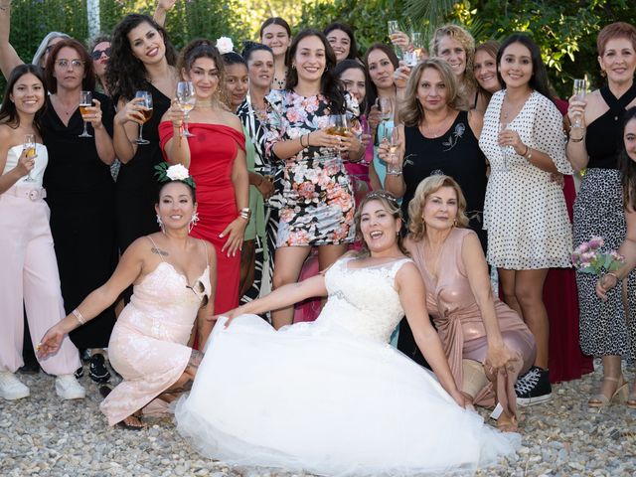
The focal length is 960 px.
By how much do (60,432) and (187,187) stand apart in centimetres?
168

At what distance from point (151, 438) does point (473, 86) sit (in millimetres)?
3508

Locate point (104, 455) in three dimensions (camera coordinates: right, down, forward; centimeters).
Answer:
(-119, 121, 538)

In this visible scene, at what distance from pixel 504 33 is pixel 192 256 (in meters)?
5.96

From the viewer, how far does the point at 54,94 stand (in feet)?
22.5

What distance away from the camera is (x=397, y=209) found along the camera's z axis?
576 cm

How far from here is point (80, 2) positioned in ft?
41.6

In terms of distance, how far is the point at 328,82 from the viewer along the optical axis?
654 cm

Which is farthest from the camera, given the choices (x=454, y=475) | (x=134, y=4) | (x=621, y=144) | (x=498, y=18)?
(x=134, y=4)

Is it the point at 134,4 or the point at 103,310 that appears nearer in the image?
the point at 103,310

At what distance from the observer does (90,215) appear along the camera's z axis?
22.3 feet

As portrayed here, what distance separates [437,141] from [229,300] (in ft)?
5.80

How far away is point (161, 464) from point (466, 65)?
3740 mm

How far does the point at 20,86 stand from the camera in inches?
252

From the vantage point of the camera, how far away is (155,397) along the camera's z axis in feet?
19.3

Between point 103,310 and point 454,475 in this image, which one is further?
point 103,310

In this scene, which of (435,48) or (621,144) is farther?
(435,48)

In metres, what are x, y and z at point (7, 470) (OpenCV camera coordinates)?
(-1.67, 1.24, 5.16)

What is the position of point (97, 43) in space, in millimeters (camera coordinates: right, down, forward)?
(-1732, -1537, 7570)

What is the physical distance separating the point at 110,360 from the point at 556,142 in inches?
126

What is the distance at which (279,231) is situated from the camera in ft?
21.3

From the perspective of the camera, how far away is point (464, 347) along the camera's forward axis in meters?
5.95

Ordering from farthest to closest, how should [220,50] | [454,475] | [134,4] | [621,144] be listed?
1. [134,4]
2. [220,50]
3. [621,144]
4. [454,475]
